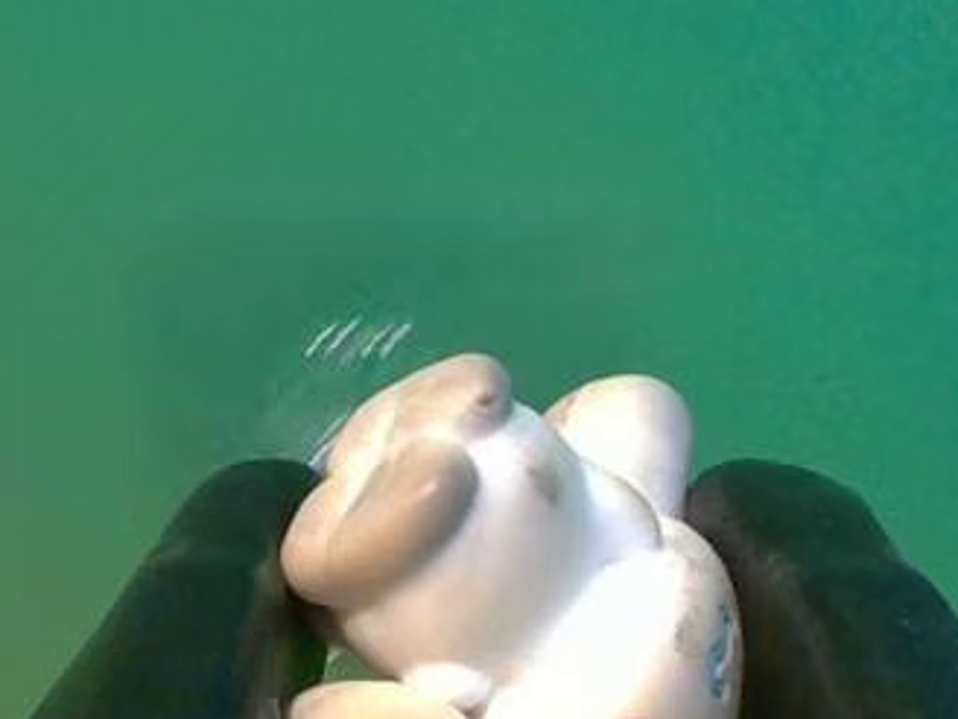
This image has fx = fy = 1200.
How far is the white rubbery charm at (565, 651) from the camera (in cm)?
7.9
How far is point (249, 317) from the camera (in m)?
0.119
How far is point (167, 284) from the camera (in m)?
0.119
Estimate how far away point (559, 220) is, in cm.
10.6
